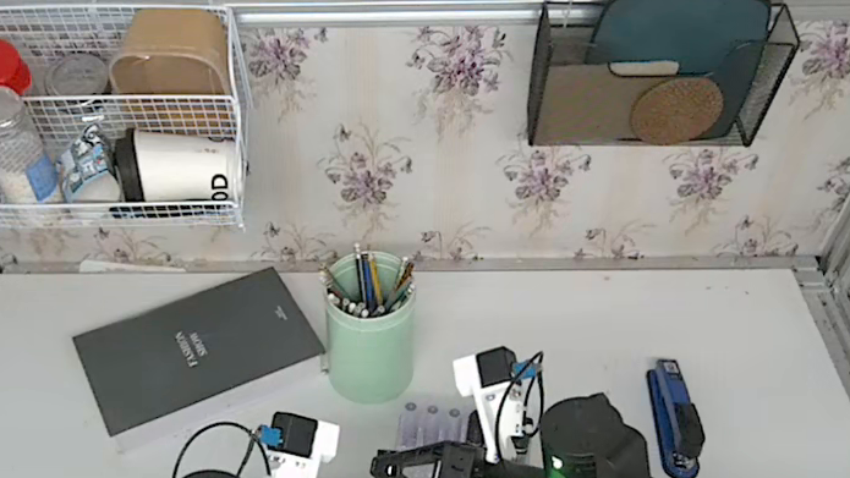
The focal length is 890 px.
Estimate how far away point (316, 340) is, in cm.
109.3
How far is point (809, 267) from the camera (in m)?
1.268
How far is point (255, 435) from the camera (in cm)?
67.5
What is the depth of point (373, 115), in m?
1.103
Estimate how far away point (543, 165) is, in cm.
116.3
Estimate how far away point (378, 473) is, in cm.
73.3
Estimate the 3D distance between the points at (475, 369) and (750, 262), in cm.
72.6
